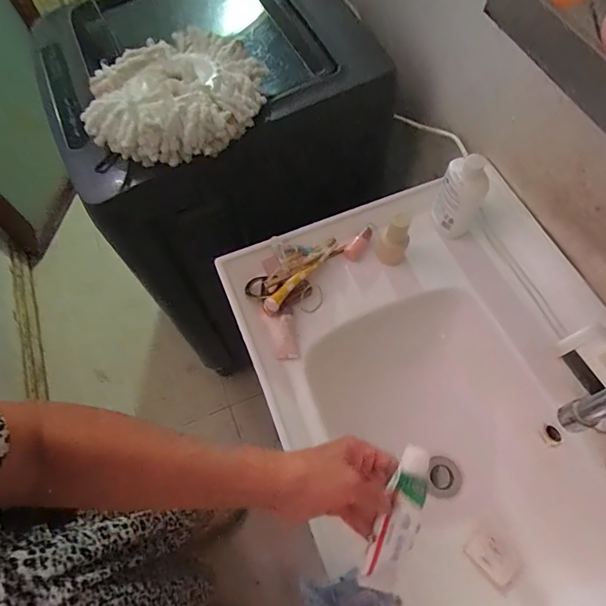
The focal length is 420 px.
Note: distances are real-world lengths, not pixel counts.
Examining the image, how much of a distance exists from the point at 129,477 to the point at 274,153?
533 millimetres

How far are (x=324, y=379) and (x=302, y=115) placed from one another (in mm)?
416

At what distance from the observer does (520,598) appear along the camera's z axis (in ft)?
1.71

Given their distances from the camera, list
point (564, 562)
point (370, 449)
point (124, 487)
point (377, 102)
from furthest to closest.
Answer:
point (377, 102) > point (564, 562) > point (370, 449) > point (124, 487)

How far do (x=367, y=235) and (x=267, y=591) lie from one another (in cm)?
97.2

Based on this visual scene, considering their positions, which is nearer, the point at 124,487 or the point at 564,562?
the point at 124,487

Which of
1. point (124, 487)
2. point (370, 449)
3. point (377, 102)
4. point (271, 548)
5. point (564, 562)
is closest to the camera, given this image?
point (124, 487)

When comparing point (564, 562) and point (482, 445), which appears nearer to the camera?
point (564, 562)

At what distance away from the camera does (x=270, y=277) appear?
1.962 feet

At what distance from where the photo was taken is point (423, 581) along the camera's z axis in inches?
22.75

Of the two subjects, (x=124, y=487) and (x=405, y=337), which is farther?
(x=405, y=337)

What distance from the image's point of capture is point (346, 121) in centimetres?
73.6

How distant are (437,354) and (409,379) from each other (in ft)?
0.18

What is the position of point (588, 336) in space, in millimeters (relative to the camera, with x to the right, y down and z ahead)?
(332, 39, 486)

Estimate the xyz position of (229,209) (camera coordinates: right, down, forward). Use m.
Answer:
(-0.128, -0.164, 0.731)

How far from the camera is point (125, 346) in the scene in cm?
144.1

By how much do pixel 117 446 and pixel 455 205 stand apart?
0.52m

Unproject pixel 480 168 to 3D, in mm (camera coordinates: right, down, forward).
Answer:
(233, -177, 549)

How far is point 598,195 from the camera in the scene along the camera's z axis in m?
0.51

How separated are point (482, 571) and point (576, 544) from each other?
0.400 ft

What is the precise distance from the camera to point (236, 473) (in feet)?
1.17

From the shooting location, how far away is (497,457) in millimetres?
597

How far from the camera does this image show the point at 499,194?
1.864 ft
